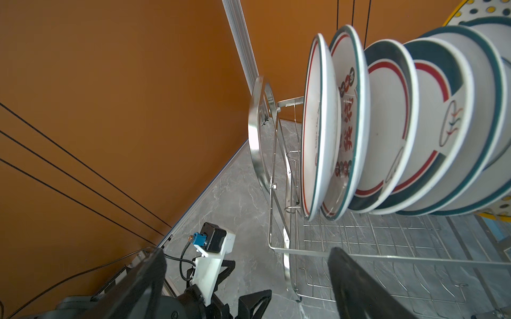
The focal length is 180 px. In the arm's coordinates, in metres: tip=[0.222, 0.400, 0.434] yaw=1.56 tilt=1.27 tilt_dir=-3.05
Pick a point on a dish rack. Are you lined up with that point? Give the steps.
Dish rack: at (255, 132)
Where the gripper would land if lowered straight down: below the picture
Gap right in the picture ≈ 0.002 m
Gap up in the picture ≈ 0.129 m
Picture right, in the arm's axes = (cos(yaw), sin(yaw)) = (cos(1.56), sin(1.56)) = (0.011, 1.000)
Picture up, in the arm's axes = (-sin(yaw), cos(yaw)) = (-1.000, 0.011)
Move = gap right * picture right + gap up * picture up = 0.002 * (0.011, 1.000) + 0.129 * (-1.000, 0.011) = (-0.129, 0.003) m
New position = tip + move = (0.222, 0.400) + (-0.129, 0.003) = (0.093, 0.403) m
Distance to move = sqrt((-0.129)^2 + 0.003^2) = 0.129 m
Lined up (within 0.02 m)? 0.129 >= 0.02, so no
